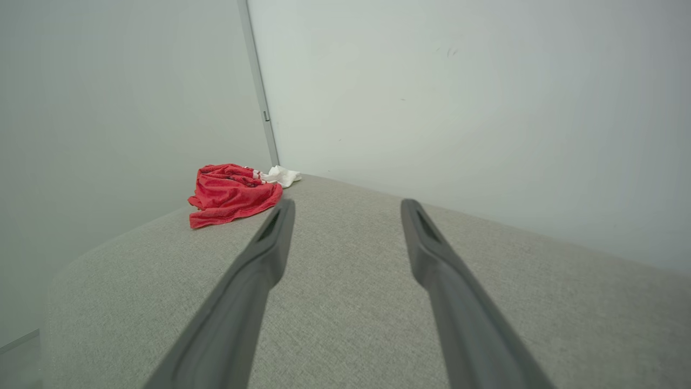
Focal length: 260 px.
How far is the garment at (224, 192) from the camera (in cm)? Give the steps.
Physical size ~ 15.7 cm
Edges: (188, 199), (276, 183)
Apparent size = sqrt((276 - 188)**2 + (199 - 183)**2) = 89 px
Distance from the camera = focal length * physical size / apparent size = 260 * 15.7 / 89 = 45.9 cm
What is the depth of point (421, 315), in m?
0.250
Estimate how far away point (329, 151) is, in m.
0.830
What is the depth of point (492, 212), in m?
0.562
